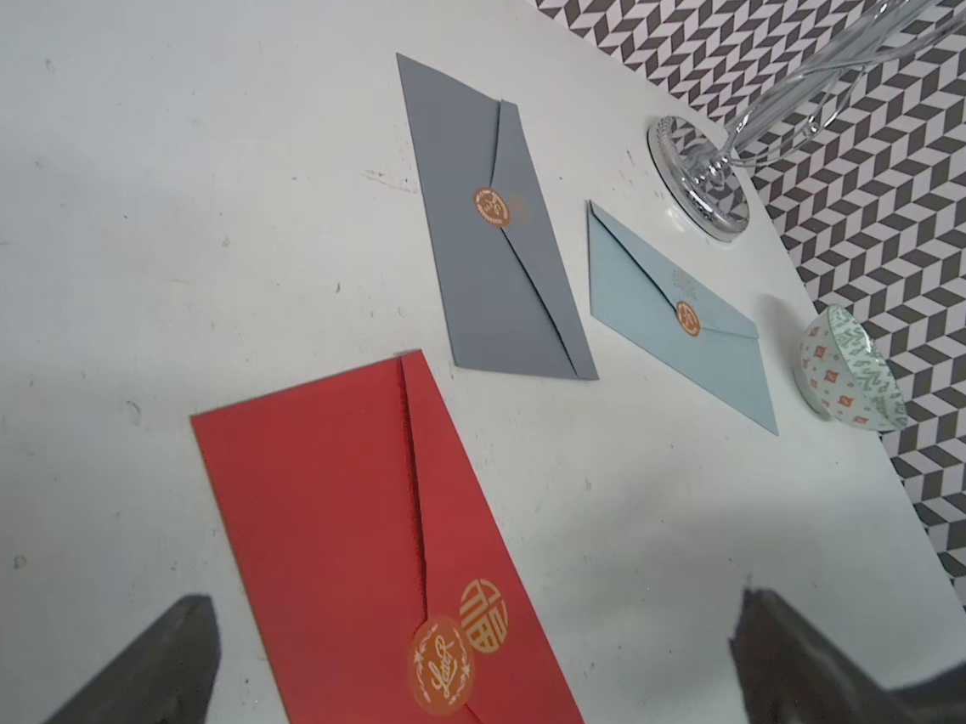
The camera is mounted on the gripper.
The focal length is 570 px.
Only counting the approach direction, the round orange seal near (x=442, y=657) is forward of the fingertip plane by 8 cm.
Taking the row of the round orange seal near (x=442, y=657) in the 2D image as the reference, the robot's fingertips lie above it.
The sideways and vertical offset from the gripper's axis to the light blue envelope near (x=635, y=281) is 15 cm right and 12 cm down.
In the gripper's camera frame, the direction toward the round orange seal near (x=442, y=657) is down.
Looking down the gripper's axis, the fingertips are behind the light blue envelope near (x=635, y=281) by 34 cm.
